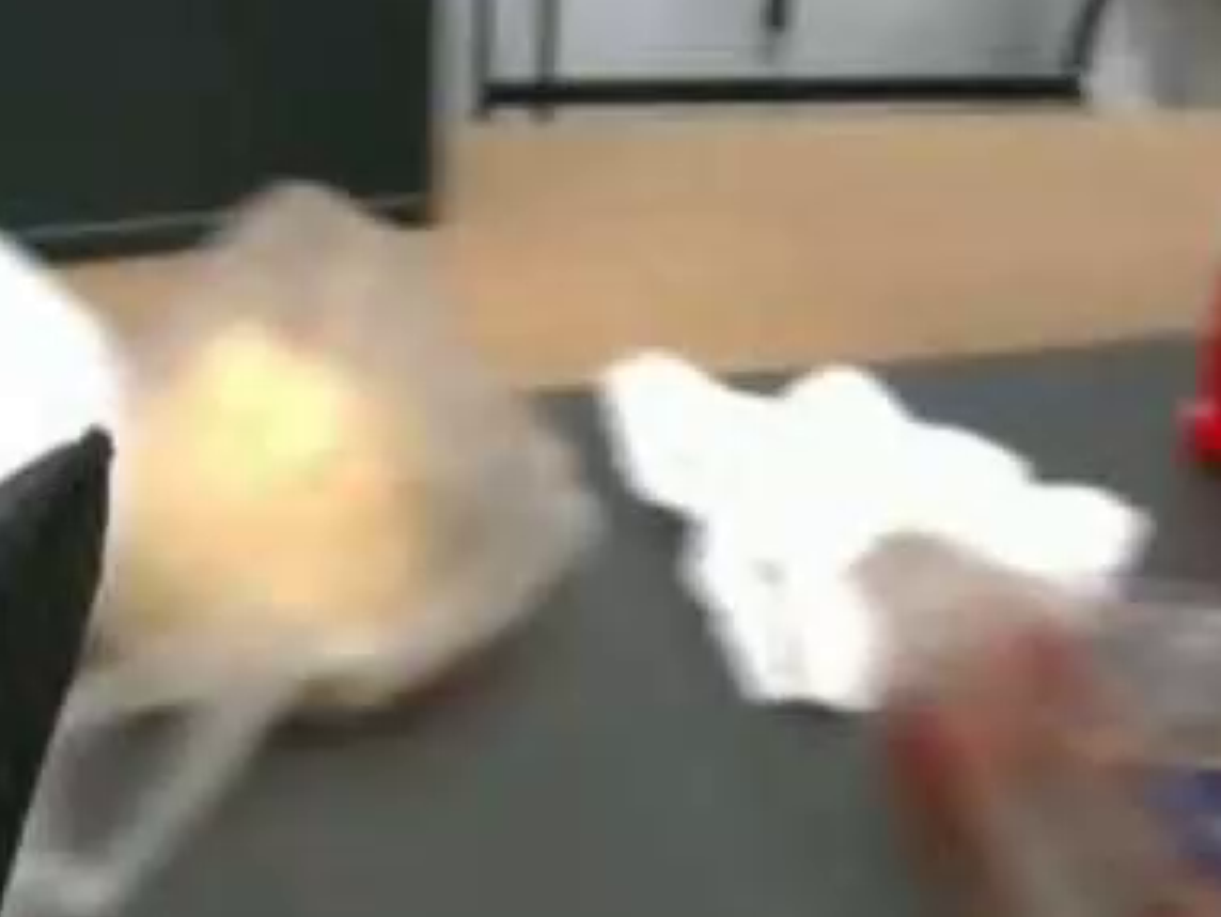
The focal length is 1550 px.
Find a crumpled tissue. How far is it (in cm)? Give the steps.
Position in the image: (838, 508)
Edge pixels: (854, 714), (881, 378)
Apparent span = sqrt((881 - 854)**2 + (714 - 378)**2) = 337 px
True span ~ 8.6 cm
Depth = focal length * true span / apparent span = 1550 * 8.6 / 337 = 39.6 cm
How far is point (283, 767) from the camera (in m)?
0.317
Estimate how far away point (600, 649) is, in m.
0.362
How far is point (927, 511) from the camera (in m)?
0.379
